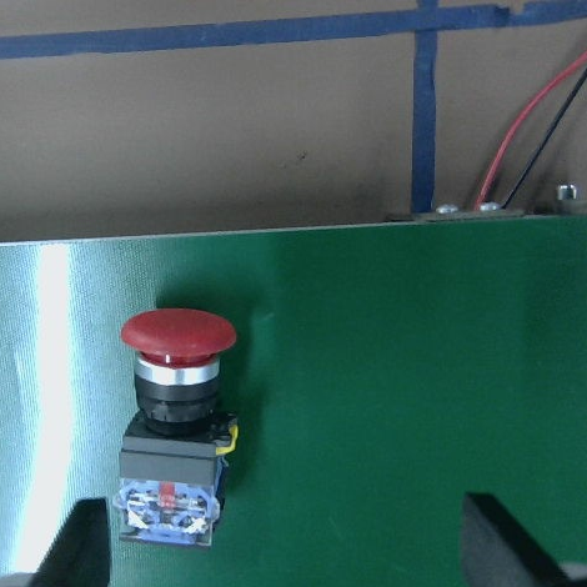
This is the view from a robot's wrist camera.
Shift the hand to face the red-capped button: how much over and up or down? Answer in millimeters. left by 35 and up by 44
Would the red-capped button remain out ahead of the end effector after it moves 50mm forward? No
